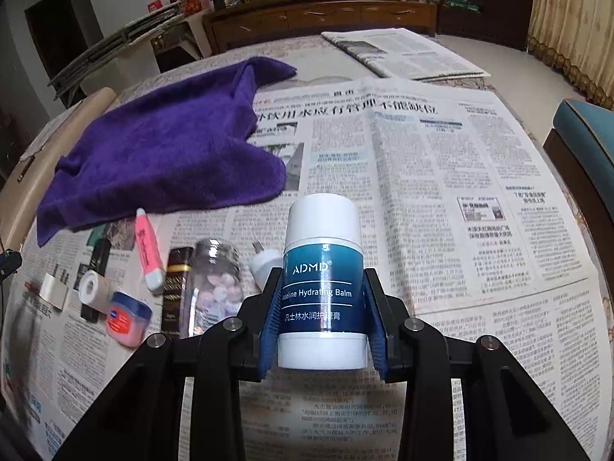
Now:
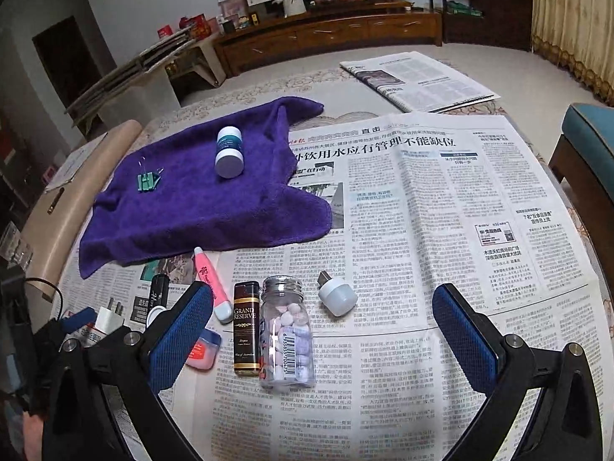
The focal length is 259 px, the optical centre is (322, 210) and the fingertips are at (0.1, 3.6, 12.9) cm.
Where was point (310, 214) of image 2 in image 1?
[259, 172]
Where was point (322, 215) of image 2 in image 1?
[273, 174]
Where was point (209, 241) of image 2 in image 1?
[152, 201]
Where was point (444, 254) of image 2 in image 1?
[417, 227]
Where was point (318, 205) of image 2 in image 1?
[270, 162]
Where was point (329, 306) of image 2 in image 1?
[258, 280]
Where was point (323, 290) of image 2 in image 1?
[255, 261]
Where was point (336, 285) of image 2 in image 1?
[271, 257]
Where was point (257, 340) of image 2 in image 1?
[184, 316]
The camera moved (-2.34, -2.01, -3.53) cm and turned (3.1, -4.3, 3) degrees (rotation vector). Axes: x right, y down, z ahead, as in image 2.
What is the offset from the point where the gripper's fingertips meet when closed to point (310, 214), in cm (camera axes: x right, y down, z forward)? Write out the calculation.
Same point in image 1: (259, 172)
Lens distortion: small
Corrected for the turn = (259, 172) rotated by (-3.1, 4.3, -3) degrees = (278, 189)
Disparity in x = 278 - 310 = -32 px
Pixels from centre = 278 - 322 = -44 px
Depth = (focal length * move right - pixels from centre * move ahead) / disparity = (259 * (-2.34) - (-44) * (-3.53)) / (-32) = (-606.06 - 155.32) / (-32) = -761.38 / (-32) = 23.8 cm
Right of the camera = (x - centre x) * depth / focal length = (310 - 322) * 23.8 / 259 = -1.1 cm
Down from the camera = (y - centre y) * depth / focal length = (214 - 210) * 23.8 / 259 = 0.4 cm
Offset = (right, down, depth) - fingertips = (-1.1, 0.4, 23.8) - (0.1, 3.6, 12.9) = (-1.2, -3.2, 10.9) cm
Between the fingers? no
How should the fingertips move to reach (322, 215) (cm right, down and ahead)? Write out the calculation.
Same point in image 1: (273, 174)
Lens distortion: small
Corrected for the turn = (273, 174) rotated by (-3.1, 4.3, -3) degrees = (292, 191)
Disparity in x = 292 - 322 = -30 px
Pixels from centre = 292 - 322 = -30 px
Depth = (focal length * move right - pixels from centre * move ahead) / disparity = (259 * (-2.34) - (-30) * (-3.53)) / (-30) = (-606.06 - 105.9) / (-30) = -711.96 / (-30) = 23.7 cm
Right of the camera = (x - centre x) * depth / focal length = (322 - 322) * 23.7 / 259 = 0.0 cm
Down from the camera = (y - centre y) * depth / focal length = (215 - 210) * 23.7 / 259 = 0.5 cm
Offset = (right, down, depth) - fingertips = (0.0, 0.5, 23.7) - (0.1, 3.6, 12.9) = (-0.1, -3.1, 10.8) cm
Between the fingers? no
